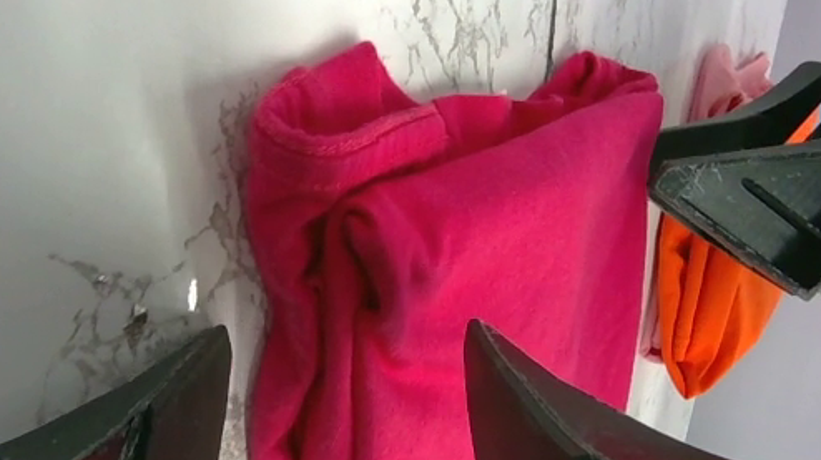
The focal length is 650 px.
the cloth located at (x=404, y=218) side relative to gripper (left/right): right
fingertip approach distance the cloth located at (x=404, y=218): 2.0 centimeters
